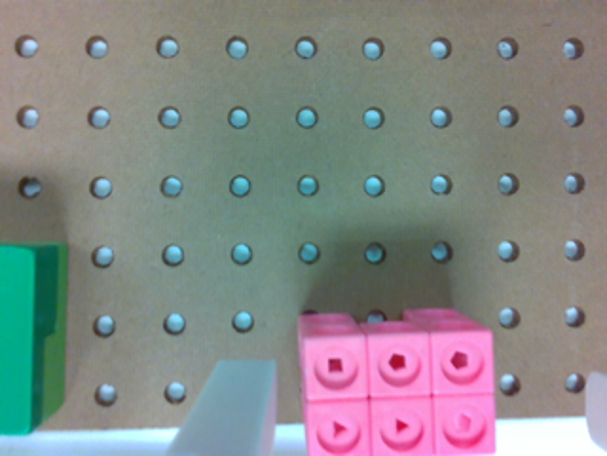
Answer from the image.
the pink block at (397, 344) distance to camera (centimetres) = 18
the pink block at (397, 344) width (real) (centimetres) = 2
